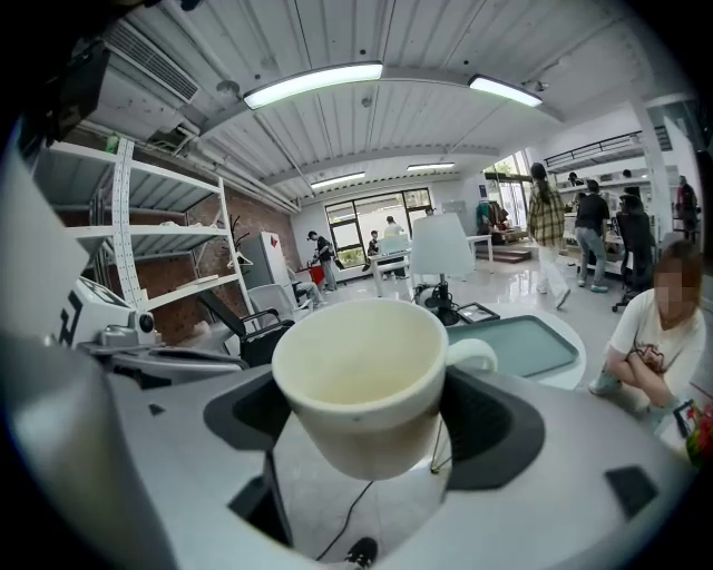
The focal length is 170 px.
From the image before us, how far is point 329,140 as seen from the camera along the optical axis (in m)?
2.315

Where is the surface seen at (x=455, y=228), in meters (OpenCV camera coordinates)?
(0.269, -0.157, 0.437)

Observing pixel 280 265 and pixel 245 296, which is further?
pixel 280 265

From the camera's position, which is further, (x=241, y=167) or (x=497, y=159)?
(x=497, y=159)

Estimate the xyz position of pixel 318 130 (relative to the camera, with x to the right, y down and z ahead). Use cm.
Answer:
(-66.2, -232.4, 200.0)

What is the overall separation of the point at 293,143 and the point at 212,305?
2.748m

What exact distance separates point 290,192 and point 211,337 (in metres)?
3.880

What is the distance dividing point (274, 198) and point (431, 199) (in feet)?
13.902

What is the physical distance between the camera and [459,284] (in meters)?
2.758

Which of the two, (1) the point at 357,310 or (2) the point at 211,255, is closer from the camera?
(1) the point at 357,310

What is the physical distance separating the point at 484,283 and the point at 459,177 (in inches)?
151.40

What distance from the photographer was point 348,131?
7.153 feet

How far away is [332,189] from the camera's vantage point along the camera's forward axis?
4422mm

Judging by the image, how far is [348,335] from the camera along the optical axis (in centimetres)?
12.3

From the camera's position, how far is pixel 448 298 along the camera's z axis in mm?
533

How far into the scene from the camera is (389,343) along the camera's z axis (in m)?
0.119

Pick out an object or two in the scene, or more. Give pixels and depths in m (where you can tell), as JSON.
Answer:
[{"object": "grey-green tray", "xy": [524, 341]}, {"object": "cream cup", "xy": [362, 383], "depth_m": 0.125}]

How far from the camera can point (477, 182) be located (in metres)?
4.257
